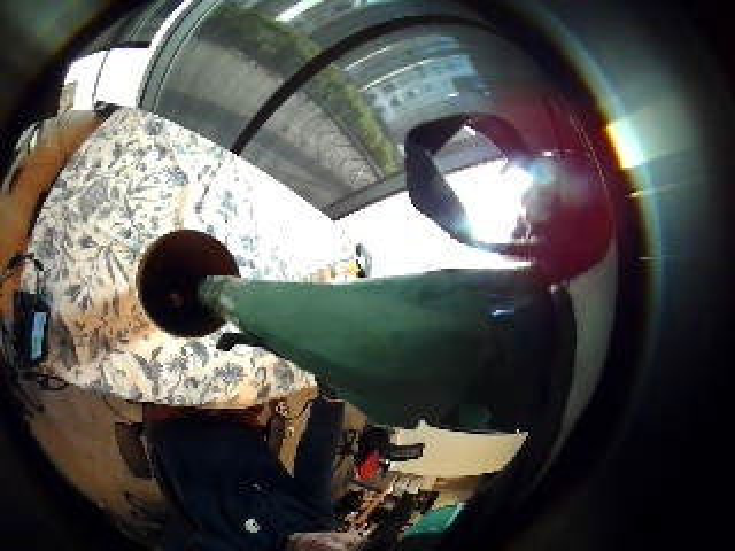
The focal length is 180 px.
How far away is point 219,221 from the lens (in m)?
0.424

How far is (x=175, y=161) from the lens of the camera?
0.319 metres

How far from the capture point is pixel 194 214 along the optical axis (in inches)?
14.64
